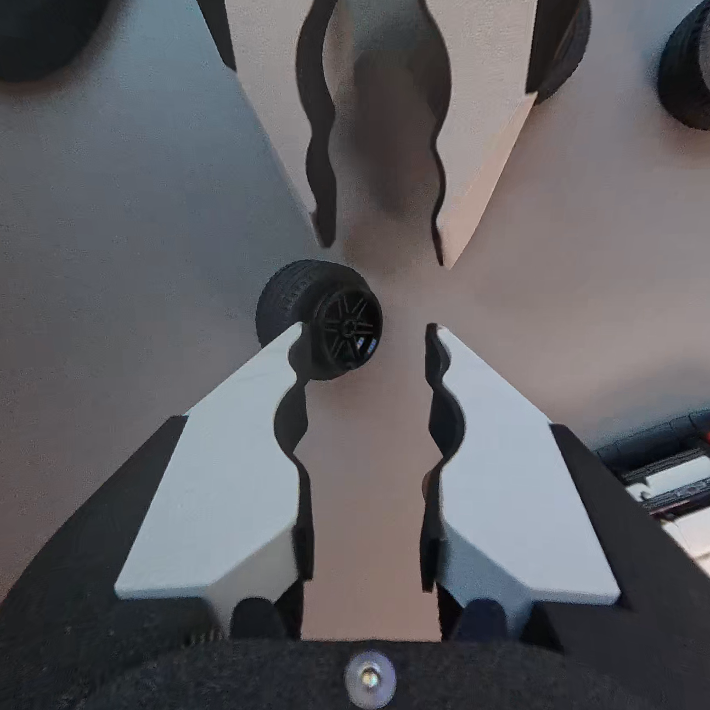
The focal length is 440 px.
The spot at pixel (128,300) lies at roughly 199 mm from the camera.
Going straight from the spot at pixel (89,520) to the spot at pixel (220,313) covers 132 mm.
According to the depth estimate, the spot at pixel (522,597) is 61 mm from the camera.
